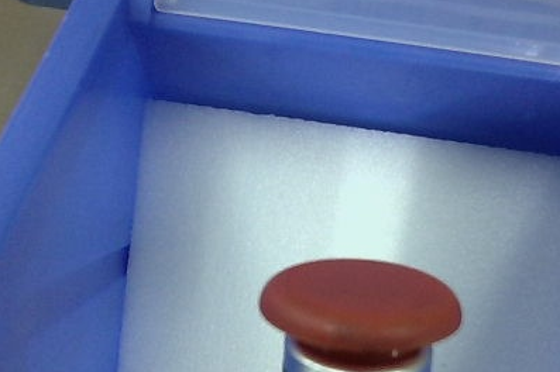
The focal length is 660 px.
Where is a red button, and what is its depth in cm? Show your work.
Pixel: (357, 310)
Edge pixels: (263, 312), (460, 312)
Size in the image = 460 − 263 = 197 px
Real size ≈ 4.2 cm
Depth = focal length × real size / size in the image = 660 × 4.2 / 197 = 14.1 cm
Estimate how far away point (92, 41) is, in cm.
17.4
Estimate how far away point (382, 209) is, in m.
0.237
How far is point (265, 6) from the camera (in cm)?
19.5
